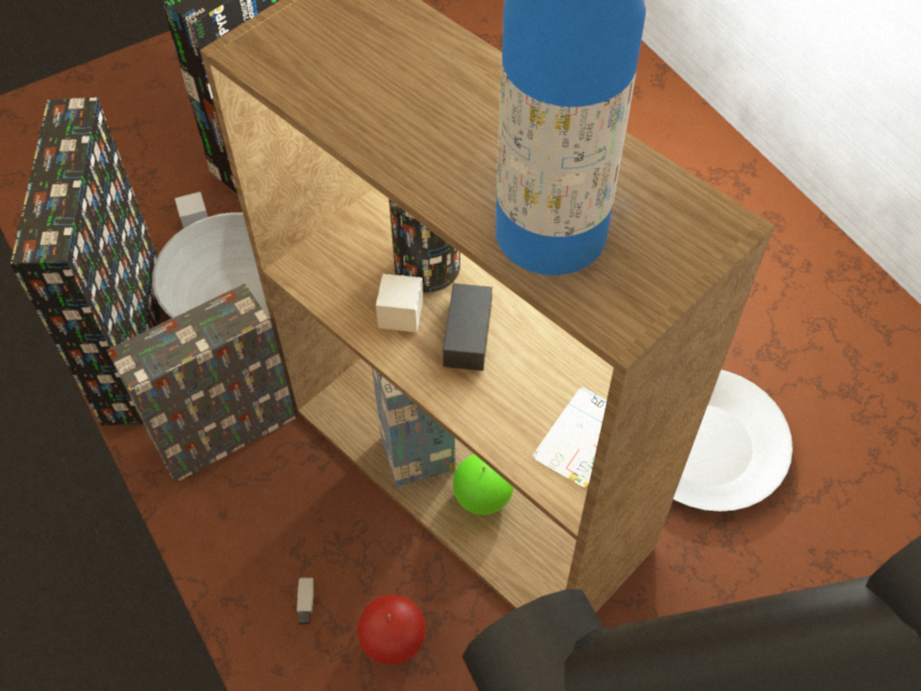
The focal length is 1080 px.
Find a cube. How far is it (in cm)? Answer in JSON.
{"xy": [399, 302], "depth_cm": 98.5}
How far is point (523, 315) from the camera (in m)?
1.022
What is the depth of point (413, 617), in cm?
108.8
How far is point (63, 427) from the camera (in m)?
2.154
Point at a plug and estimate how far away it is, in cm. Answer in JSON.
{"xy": [305, 599], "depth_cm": 115.0}
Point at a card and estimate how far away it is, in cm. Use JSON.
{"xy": [574, 438], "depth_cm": 94.7}
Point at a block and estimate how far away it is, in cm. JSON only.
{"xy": [191, 209], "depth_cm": 141.9}
